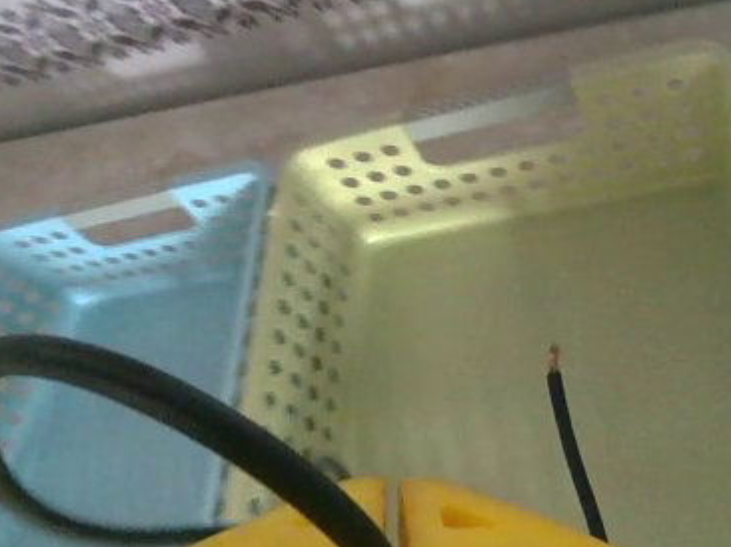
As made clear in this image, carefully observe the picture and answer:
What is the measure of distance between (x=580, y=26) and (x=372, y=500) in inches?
18.14

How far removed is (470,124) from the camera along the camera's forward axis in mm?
356

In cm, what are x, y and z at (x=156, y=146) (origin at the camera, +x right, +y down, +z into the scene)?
(-15.6, -9.5, 58.4)

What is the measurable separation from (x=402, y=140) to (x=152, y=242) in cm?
17.2

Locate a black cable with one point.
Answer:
(120, 384)

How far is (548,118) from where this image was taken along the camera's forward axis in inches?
14.28

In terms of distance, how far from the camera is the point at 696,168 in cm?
36.2

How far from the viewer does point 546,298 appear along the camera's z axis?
38.0 centimetres

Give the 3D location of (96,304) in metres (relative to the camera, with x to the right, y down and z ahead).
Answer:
(-0.176, 0.020, 0.520)

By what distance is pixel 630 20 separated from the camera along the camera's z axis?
1.465ft

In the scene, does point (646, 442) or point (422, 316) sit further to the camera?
point (422, 316)

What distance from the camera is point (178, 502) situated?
0.418 m

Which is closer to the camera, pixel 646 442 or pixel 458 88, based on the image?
pixel 646 442

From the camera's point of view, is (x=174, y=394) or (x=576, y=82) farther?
(x=576, y=82)

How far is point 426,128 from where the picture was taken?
0.364 m

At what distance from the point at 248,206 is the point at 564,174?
16.3 centimetres

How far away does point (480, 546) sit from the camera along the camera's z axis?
0.075 meters

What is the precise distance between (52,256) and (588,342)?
32.2 centimetres
